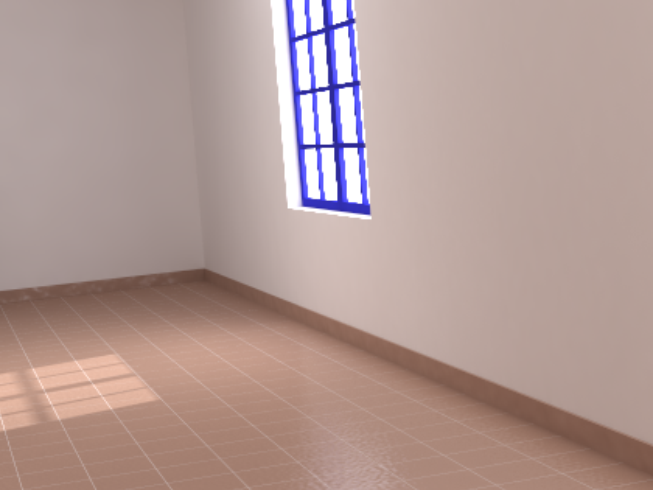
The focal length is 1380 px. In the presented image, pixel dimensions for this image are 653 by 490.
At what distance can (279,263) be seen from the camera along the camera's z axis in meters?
9.13

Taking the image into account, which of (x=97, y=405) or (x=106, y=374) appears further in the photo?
(x=106, y=374)

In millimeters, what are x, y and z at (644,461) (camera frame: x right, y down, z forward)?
(1038, 704, 4505)

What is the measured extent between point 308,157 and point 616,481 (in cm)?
465

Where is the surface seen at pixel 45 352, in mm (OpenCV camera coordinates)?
(-1658, 628, 8361)

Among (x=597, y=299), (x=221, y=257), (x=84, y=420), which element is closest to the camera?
(x=597, y=299)

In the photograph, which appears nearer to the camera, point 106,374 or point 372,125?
point 372,125

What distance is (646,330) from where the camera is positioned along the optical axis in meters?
4.42

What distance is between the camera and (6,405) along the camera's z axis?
6.75 metres

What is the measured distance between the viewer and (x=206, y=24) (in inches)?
420

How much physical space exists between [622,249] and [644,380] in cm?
43

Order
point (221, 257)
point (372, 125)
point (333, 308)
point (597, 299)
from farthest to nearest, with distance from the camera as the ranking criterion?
point (221, 257)
point (333, 308)
point (372, 125)
point (597, 299)

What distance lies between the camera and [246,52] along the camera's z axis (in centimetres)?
944

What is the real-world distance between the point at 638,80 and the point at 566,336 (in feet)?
3.67

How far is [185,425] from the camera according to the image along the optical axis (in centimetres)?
591

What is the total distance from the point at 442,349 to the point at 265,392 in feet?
2.81

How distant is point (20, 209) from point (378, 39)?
17.5 feet

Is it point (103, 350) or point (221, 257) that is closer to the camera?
point (103, 350)

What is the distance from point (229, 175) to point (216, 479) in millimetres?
5598

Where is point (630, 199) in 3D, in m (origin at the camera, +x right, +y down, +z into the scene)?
(0.98, -0.15, 4.42)

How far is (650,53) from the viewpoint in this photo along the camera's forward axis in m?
4.18

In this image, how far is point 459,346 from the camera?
606 cm

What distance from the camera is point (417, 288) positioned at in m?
6.52
